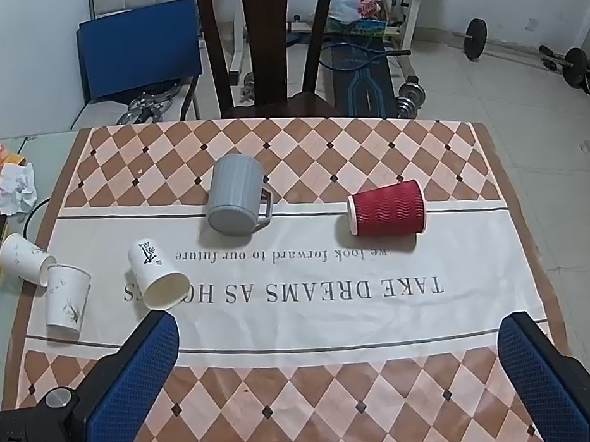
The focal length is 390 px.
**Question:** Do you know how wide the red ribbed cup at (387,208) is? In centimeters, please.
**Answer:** I'd put it at 7.6 cm.

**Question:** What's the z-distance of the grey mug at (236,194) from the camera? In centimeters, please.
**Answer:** The grey mug at (236,194) sits about 55.0 cm away.

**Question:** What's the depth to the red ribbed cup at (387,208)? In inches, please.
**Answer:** The depth is 22.4 in.

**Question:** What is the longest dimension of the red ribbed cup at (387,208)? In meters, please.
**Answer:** Somewhere around 0.114 m.

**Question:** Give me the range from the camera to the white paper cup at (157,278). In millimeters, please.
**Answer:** It's 459 mm away.

